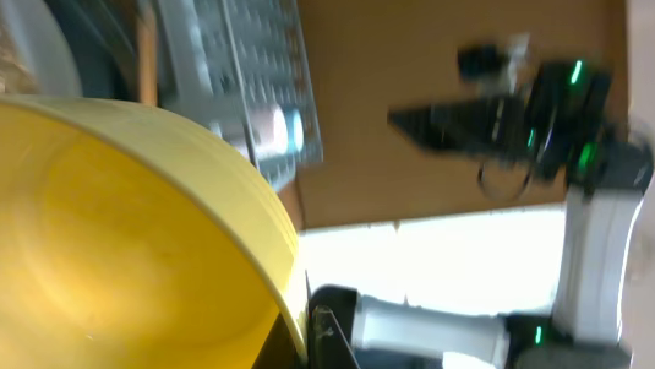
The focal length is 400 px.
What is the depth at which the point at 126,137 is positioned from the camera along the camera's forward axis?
74 millimetres

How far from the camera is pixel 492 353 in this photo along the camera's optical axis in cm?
51.3

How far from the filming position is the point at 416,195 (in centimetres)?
104.8

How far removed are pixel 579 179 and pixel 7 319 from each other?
0.52m

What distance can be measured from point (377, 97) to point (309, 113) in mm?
188

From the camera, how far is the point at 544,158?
0.45 metres

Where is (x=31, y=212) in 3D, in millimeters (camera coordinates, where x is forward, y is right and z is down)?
(127, -99, 9)

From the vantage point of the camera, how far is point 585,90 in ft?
1.44

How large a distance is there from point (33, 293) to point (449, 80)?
94.6 cm

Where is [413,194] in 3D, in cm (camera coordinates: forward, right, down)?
(104.8, 22.2, 2.6)

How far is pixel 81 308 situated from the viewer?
141mm

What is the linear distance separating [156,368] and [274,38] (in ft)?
2.07

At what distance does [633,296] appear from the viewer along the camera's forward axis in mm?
2169

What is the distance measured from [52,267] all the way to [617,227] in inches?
21.10

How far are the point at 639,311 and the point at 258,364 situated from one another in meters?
2.78

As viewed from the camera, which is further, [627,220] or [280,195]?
[280,195]

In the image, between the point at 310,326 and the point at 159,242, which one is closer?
the point at 310,326

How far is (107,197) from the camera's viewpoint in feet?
0.44

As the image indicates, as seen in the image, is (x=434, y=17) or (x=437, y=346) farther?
(x=434, y=17)

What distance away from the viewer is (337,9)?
0.92 m

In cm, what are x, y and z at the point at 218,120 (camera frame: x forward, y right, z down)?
(43.2, -12.0, -7.0)

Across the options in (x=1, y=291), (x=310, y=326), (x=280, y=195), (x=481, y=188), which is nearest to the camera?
(x=310, y=326)

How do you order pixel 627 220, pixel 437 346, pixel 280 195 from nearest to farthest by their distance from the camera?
pixel 627 220
pixel 437 346
pixel 280 195
